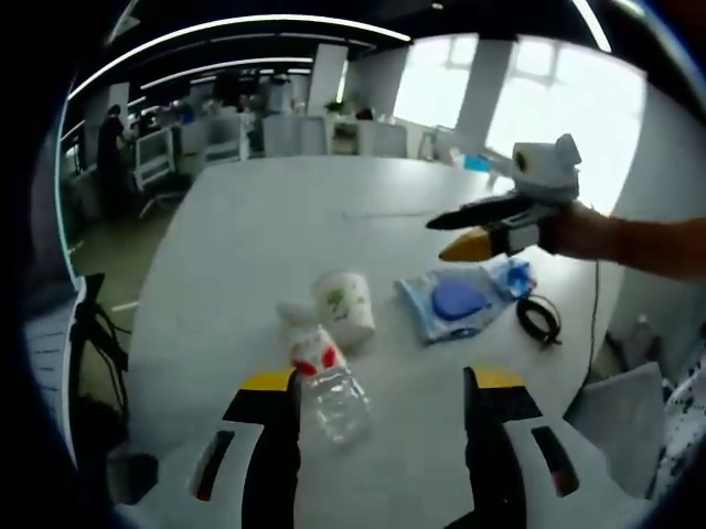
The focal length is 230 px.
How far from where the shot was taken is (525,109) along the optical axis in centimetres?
175.9

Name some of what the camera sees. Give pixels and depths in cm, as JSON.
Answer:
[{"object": "table", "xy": [265, 231], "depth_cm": 43.7}]

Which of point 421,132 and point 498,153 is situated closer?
point 498,153

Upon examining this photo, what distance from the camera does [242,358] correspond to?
23.7 centimetres

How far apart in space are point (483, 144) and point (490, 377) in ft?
10.401

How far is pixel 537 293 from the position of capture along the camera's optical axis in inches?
17.67

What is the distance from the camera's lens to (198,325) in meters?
0.250

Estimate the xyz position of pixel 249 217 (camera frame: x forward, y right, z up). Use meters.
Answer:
(0.469, -0.285, 0.123)

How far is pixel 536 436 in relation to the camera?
4.9cm

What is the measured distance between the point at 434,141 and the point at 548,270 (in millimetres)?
1691

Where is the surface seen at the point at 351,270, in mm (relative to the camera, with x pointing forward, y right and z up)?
(396, -40, 2)

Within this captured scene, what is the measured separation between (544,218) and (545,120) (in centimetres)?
270.0

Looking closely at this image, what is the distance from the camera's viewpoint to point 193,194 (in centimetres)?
52.5

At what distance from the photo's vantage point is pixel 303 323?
0.244m

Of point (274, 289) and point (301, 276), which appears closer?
point (274, 289)

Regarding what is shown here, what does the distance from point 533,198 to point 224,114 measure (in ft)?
8.236

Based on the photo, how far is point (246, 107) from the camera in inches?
84.88

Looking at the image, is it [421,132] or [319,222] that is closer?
[319,222]
